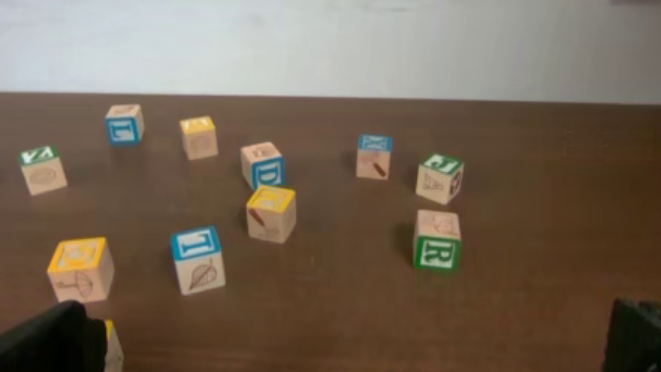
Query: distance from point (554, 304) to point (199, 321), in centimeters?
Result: I get 24cm.
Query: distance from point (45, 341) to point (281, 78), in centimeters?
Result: I get 56cm.
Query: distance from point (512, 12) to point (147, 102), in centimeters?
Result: I get 46cm.
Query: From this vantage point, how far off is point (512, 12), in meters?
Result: Point (512, 12) sits about 0.57m away.
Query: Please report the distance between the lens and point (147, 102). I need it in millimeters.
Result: That's 604mm.
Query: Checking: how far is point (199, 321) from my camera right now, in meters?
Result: Somewhere near 0.32m.
